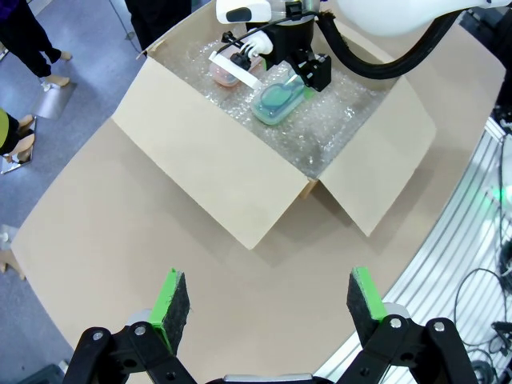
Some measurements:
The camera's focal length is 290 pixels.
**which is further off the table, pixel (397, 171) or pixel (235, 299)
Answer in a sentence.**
Pixel (397, 171) is higher.

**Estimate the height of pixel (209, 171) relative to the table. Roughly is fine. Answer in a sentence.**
Its height is 73 mm.

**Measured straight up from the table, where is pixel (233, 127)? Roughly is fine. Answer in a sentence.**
It's 100 mm up.

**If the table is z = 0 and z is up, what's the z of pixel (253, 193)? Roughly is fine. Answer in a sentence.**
Its height is 80 mm.

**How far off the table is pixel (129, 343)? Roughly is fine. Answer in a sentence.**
Its height is 364 mm.

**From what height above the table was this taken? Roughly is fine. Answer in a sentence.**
It's 460 mm up.

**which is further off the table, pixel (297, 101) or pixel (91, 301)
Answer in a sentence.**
It's pixel (297, 101).

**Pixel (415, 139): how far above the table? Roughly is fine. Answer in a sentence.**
Its height is 68 mm.

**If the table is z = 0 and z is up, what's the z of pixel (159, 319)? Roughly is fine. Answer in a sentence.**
Its height is 355 mm.

